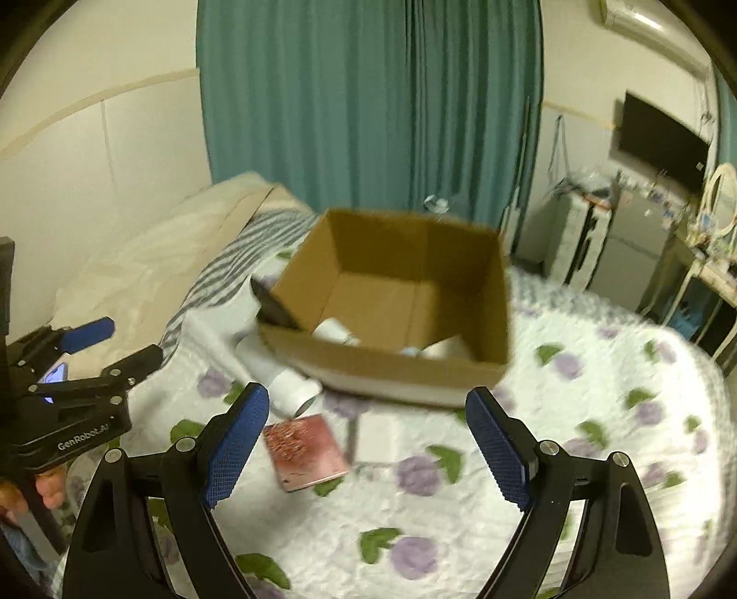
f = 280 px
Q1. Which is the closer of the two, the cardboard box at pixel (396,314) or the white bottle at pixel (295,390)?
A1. The white bottle.

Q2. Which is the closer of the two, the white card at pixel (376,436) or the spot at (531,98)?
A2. The white card at pixel (376,436).

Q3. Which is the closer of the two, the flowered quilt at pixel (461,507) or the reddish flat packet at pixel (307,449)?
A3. The flowered quilt.

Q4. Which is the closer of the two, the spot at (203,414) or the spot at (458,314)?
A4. The spot at (203,414).

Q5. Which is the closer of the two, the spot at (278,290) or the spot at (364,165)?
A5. The spot at (278,290).

